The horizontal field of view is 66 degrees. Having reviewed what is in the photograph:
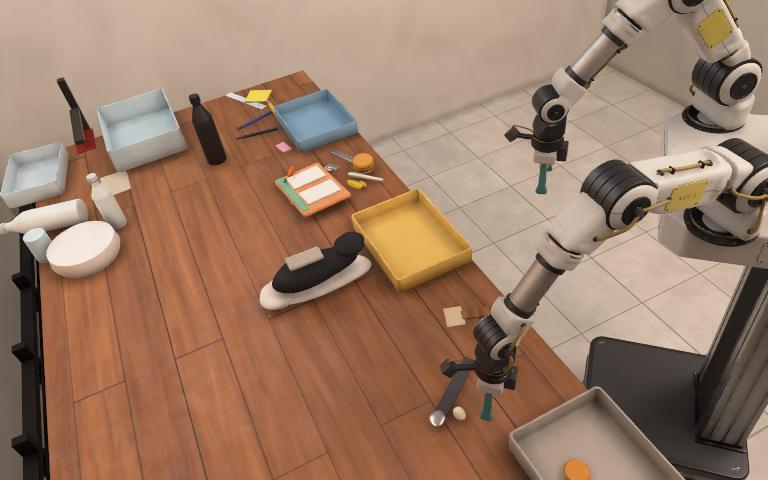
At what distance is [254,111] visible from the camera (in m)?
2.261

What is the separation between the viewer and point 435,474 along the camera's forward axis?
1151 millimetres

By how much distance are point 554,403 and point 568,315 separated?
1190mm

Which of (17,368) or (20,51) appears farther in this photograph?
(20,51)

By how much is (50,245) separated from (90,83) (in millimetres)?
1124

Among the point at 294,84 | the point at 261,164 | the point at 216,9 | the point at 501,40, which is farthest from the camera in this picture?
the point at 501,40

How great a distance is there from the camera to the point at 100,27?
2441 millimetres

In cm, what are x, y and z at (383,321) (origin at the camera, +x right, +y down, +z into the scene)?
(-0.1, 19.9, 144.3)

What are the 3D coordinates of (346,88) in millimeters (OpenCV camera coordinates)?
(-197, -798, 3118)

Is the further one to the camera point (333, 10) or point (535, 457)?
point (333, 10)

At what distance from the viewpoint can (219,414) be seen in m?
1.305

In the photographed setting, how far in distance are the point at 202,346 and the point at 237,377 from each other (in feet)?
0.471

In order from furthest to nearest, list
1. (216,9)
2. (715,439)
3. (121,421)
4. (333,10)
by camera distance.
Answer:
(333,10) → (216,9) → (715,439) → (121,421)

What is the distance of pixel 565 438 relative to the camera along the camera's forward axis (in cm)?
116.8

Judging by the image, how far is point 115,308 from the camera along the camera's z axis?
62.16 inches

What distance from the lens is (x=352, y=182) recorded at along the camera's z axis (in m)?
1.841

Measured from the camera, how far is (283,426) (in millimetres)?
1265

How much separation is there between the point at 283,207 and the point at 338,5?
4.750 ft

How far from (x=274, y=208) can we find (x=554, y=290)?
4.155 feet

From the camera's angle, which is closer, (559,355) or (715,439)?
(715,439)

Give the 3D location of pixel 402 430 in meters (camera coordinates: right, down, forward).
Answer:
(0.038, 0.395, 1.227)

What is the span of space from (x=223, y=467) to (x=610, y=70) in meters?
3.398

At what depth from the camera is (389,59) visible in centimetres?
312.9
